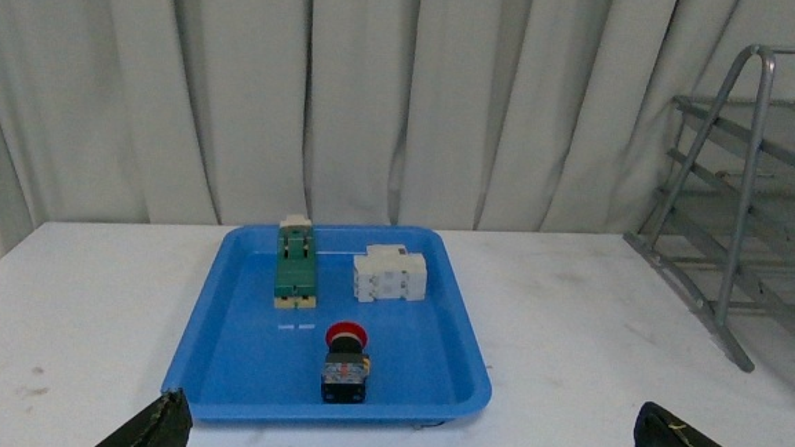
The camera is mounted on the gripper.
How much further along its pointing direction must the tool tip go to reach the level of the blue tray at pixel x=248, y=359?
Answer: about 13.0 in
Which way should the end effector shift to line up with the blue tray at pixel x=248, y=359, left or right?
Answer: left
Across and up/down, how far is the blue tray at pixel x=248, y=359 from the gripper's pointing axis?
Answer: left by 4.2 in / down by 9.8 in
